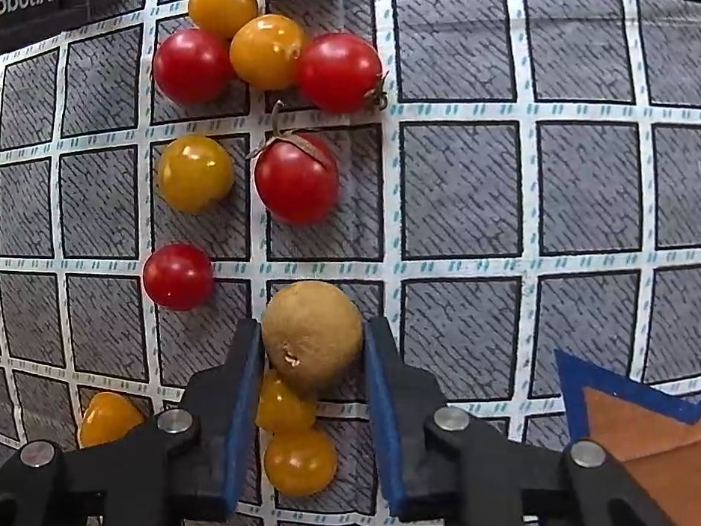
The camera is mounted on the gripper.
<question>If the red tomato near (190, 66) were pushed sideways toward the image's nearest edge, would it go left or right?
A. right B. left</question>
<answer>B. left</answer>
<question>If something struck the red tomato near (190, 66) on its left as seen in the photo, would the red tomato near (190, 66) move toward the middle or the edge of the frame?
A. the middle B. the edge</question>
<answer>A. the middle</answer>
